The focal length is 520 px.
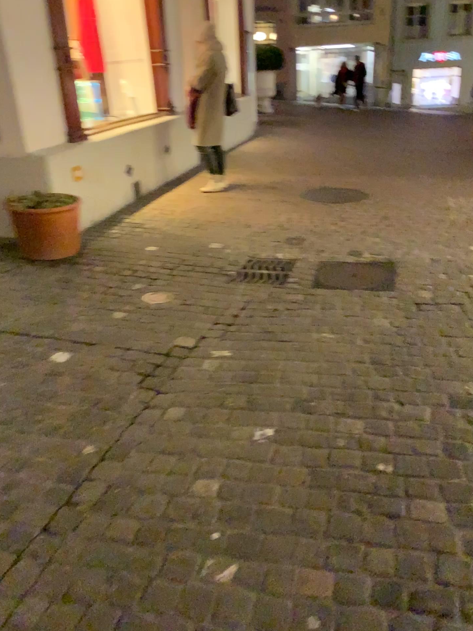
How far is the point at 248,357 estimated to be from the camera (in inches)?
100

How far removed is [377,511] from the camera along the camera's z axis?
160 centimetres

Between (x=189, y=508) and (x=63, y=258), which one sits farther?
(x=63, y=258)

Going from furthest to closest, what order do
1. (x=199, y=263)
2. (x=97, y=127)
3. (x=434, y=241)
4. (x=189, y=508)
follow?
(x=97, y=127) → (x=434, y=241) → (x=199, y=263) → (x=189, y=508)

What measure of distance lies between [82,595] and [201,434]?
2.42 feet

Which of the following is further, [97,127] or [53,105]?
[97,127]

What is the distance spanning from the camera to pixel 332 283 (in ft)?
11.1

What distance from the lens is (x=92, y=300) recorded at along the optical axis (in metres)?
3.21

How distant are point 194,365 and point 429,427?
109 centimetres

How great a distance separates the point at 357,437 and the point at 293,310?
3.90 ft

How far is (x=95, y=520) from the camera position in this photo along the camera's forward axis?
165 cm

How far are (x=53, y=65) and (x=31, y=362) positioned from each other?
2737mm

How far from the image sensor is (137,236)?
4342mm

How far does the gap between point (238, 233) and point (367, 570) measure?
10.7 ft

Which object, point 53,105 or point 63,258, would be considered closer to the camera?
point 63,258

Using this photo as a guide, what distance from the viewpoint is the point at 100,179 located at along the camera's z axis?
455 centimetres

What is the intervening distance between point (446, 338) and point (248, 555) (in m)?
1.65

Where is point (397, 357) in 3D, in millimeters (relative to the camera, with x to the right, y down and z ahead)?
(753, 198, 2446)

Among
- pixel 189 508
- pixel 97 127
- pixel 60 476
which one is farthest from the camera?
pixel 97 127

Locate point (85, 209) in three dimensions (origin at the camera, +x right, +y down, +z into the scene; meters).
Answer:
(-1.27, -0.89, 4.36)

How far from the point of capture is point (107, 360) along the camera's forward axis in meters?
2.56

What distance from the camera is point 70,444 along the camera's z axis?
199 centimetres

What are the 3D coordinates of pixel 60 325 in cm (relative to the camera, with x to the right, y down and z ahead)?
(-98, 6, 289)
